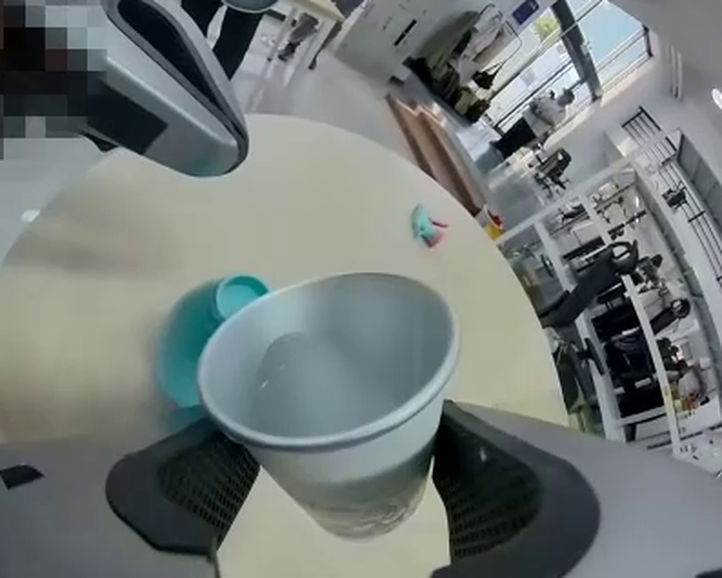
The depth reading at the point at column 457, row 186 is 8.4 ft.
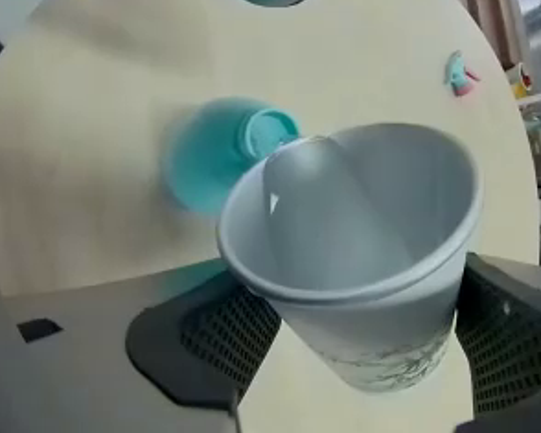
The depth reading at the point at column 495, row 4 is 4.8 ft.
